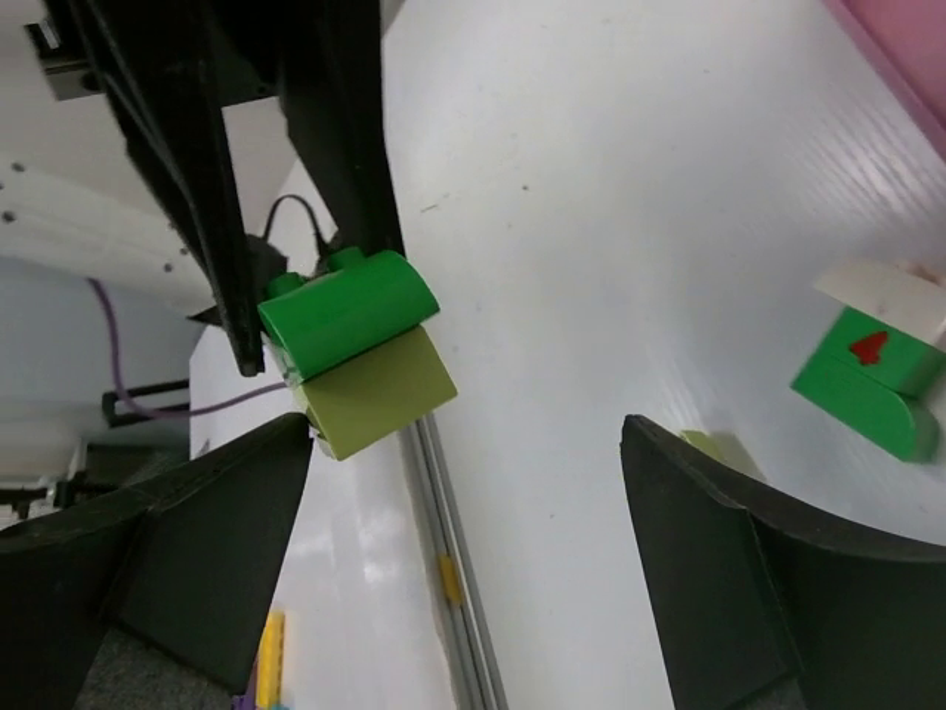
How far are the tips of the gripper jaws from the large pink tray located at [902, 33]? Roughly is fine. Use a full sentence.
The gap between the jaw tips and the large pink tray located at [902, 33] is about 258 mm.
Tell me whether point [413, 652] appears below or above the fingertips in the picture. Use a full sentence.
In the picture, point [413, 652] is below the fingertips.
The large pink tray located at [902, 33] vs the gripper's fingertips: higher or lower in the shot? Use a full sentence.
In the shot, the large pink tray located at [902, 33] appears higher than the gripper's fingertips.
